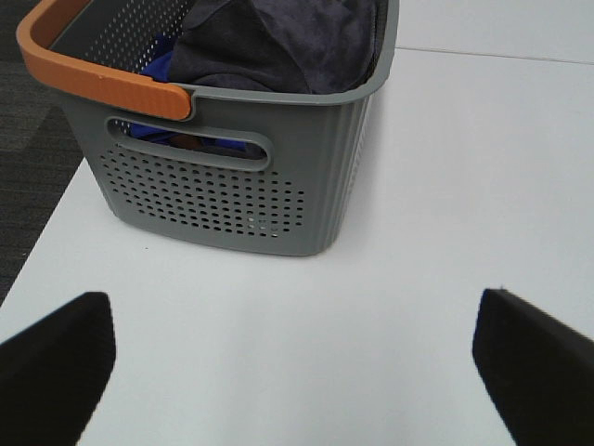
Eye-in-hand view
* **Tool tip up/down in camera frame to the orange handle near 102,79:** up
* **the grey perforated basket near 231,187 side relative to gripper (left/right):** left
* **sideways offset of the orange handle near 102,79 from fingertips:** 118 millimetres left
* **approach-axis distance from the gripper tips to the grey perforated basket near 231,187:** 239 millimetres
